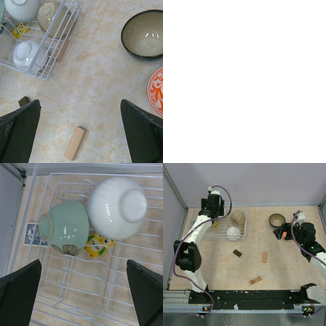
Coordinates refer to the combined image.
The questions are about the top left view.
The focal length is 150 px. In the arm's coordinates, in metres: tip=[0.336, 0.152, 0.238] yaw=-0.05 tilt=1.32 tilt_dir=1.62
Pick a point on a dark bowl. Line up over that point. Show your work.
Dark bowl: pixel (151, 33)
Going straight down, the gripper lands at: (116, 129)
Offset right in the picture: about 0.113 m
Offset up in the picture: about 0.216 m
Picture right, in the arm's axes = (cos(yaw), sin(yaw)) = (cos(-0.05), sin(-0.05)) = (0.999, -0.050)
Picture up, in the arm's axes = (-sin(yaw), cos(yaw)) = (0.050, 0.999)
Move = offset right * picture right + offset up * picture up = 0.113 * (0.999, -0.050) + 0.216 * (0.050, 0.999) = (0.124, 0.210) m
Target = tip + move = (0.336, 0.152) + (0.124, 0.210) = (0.460, 0.362) m
Distance to move = sqrt(0.124^2 + 0.210^2) = 0.244 m
Lined up before moving (within 0.02 m)? 0.244 >= 0.02, so no
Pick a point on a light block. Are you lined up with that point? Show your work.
Light block: pixel (75, 143)
Going straight down, the gripper lands at: (116, 129)
Offset right in the picture: about -0.096 m
Offset up in the picture: about -0.031 m
Picture right, in the arm's axes = (cos(yaw), sin(yaw)) = (cos(-0.05), sin(-0.05)) = (0.999, -0.050)
Picture up, in the arm's axes = (-sin(yaw), cos(yaw)) = (0.050, 0.999)
Move = offset right * picture right + offset up * picture up = -0.096 * (0.999, -0.050) + (-0.031) * (0.050, 0.999) = (-0.097, -0.026) m
Target = tip + move = (0.336, 0.152) + (-0.097, -0.026) = (0.239, 0.126) m
Distance to move = sqrt((-0.097)^2 + (-0.026)^2) = 0.100 m
Lined up (within 0.02 m)? 0.100 >= 0.02, so no
